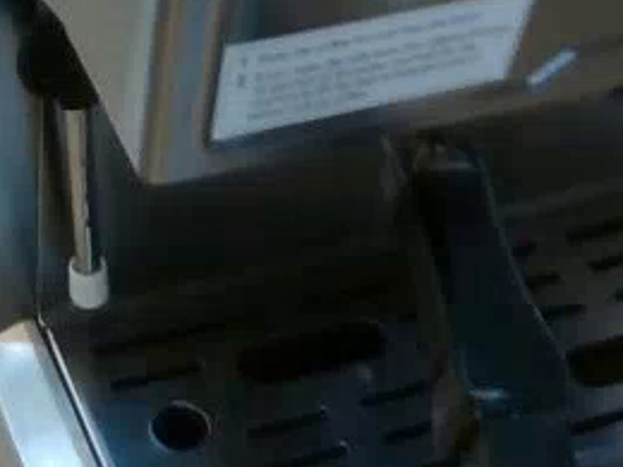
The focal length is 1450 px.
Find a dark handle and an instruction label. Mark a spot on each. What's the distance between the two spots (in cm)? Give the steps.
Dark handle: at (501, 374), depth ≈ 31.4 cm
Instruction label: at (374, 63), depth ≈ 29.8 cm
Offset across the image ≈ 7.1 cm
Depth offset = 31.4 − 29.8 = 1.6 cm
Straight-line distance = √(offset across the image² + depth offset²) = √(7.1² + 1.6²) = 7.3 cm
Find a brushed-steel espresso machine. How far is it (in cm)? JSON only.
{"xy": [327, 70], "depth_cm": 29.5}
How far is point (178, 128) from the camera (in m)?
0.295
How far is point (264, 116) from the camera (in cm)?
29.9
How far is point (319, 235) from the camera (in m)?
0.517
